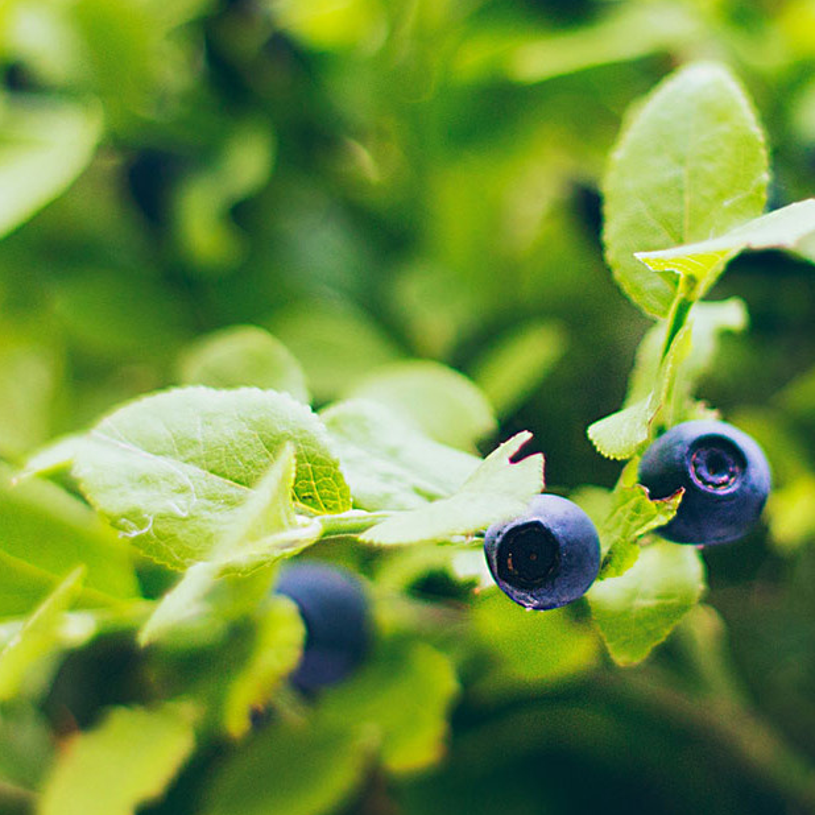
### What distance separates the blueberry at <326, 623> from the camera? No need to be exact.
0.14 m

